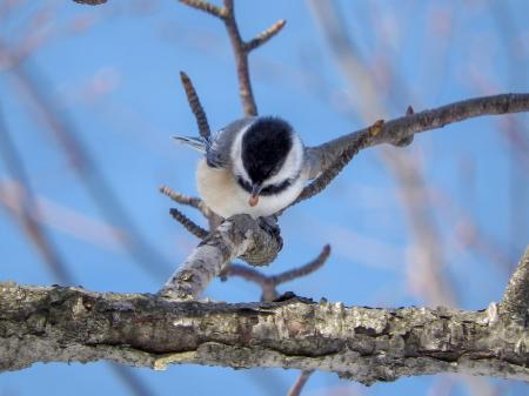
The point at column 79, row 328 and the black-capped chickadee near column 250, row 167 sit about 10 inches from each other.
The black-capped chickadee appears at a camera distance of 26 inches.
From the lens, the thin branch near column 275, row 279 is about 25 inches away.
